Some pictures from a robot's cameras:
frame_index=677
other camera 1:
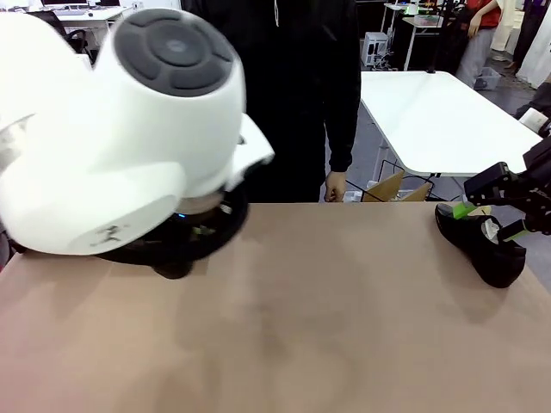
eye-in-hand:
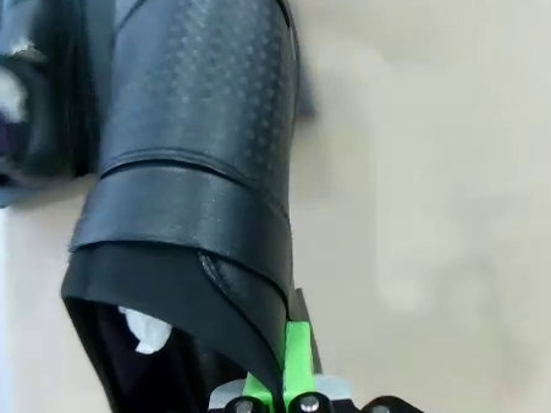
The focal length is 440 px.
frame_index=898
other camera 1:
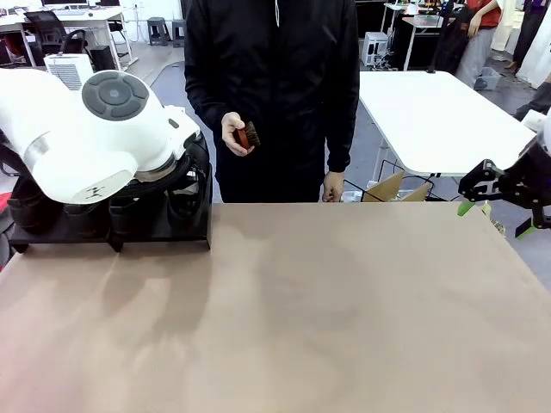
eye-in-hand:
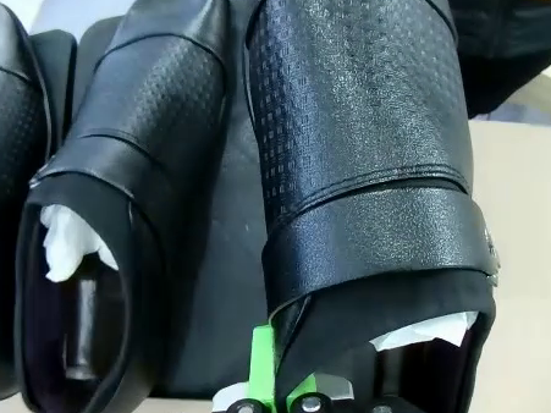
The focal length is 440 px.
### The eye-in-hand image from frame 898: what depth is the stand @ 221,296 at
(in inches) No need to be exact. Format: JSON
{"answer_in": 10}

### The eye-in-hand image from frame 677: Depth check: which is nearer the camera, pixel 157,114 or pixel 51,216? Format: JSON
{"answer": "pixel 157,114"}

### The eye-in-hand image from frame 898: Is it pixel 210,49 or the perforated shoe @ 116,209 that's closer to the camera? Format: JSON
{"answer": "perforated shoe @ 116,209"}

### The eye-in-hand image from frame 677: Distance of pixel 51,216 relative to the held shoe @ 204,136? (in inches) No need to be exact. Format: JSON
{"answer_in": 19}

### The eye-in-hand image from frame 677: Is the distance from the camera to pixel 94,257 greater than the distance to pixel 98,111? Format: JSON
{"answer": false}

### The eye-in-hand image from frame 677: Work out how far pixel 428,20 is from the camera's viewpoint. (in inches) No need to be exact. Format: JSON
{"answer_in": 17}

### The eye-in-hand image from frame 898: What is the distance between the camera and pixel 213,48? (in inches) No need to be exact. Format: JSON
{"answer_in": 9}

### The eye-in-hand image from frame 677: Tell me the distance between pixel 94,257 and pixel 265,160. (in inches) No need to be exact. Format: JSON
{"answer_in": 2}

